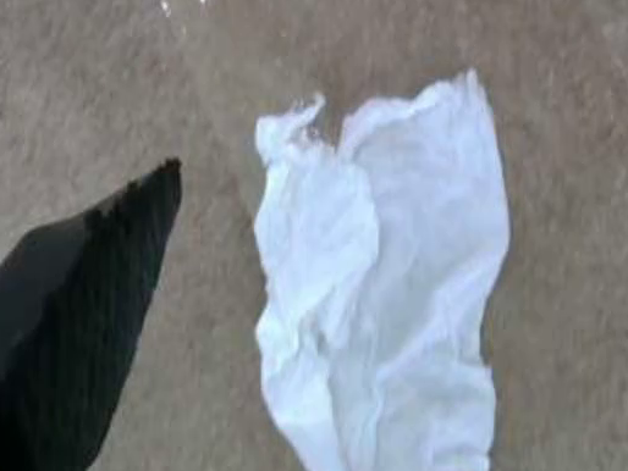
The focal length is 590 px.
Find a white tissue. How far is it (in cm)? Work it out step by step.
Location: (383, 230)
Edge pixels: (268, 293), (490, 288)
Size in pixels = sqrt((490 - 268)^2 + (293 - 288)^2) = 222 px
True size: about 7.4 cm
Depth = focal length * true size / size in pixels = 590 * 7.4 / 222 = 19.7 cm
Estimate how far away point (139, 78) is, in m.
0.24
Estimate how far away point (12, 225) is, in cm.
23.2
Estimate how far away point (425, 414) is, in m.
0.19
